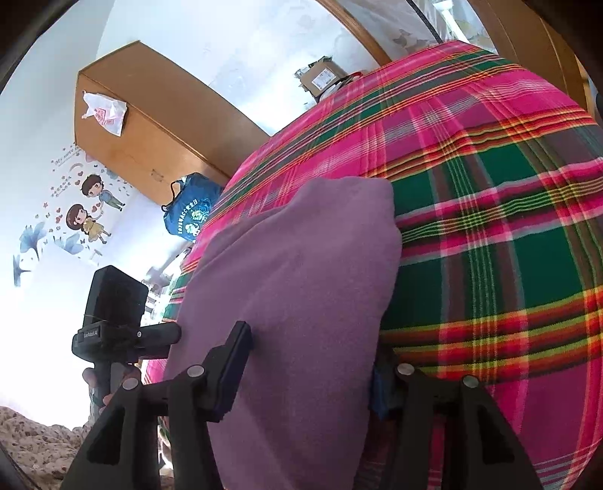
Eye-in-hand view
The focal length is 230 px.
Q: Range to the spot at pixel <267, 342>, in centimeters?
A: Somewhere near 11.0 cm.
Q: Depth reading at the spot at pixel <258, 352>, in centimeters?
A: The camera is 11.1 cm from the spot at pixel <258, 352>.
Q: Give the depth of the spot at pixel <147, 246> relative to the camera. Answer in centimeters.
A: Somewhere near 156.5 cm.
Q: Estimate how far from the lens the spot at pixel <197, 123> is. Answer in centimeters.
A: 111.1 cm, roughly.
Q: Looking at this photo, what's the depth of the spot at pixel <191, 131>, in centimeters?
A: I'd estimate 107.8 cm.
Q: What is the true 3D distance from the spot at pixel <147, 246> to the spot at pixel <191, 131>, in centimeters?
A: 98.8 cm or so.
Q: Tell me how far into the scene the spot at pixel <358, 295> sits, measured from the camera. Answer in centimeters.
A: About 9.9 cm.
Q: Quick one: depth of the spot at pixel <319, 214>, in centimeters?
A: 15.1 cm or so.
